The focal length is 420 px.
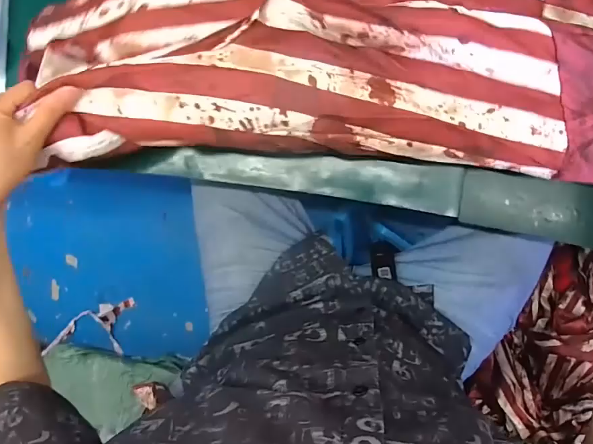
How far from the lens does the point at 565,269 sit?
919mm

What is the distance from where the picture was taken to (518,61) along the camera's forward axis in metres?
0.28

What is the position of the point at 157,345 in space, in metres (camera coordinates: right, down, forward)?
(-0.432, 0.389, 1.209)

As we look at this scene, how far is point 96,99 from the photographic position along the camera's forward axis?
12.19 inches

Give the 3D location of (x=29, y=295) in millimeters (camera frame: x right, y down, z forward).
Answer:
(-998, 267, 1308)

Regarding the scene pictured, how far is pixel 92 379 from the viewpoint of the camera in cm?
106.5

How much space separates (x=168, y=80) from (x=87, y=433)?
293 mm

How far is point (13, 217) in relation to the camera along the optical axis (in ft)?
4.21

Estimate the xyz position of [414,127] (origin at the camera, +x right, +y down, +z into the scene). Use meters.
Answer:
(0.092, -0.072, 0.303)

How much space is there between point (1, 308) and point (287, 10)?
35.0 cm

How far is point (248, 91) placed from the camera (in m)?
0.30

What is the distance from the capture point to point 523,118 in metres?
0.29

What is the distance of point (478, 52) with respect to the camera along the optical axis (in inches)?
11.00

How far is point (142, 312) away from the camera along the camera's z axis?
1.21 metres
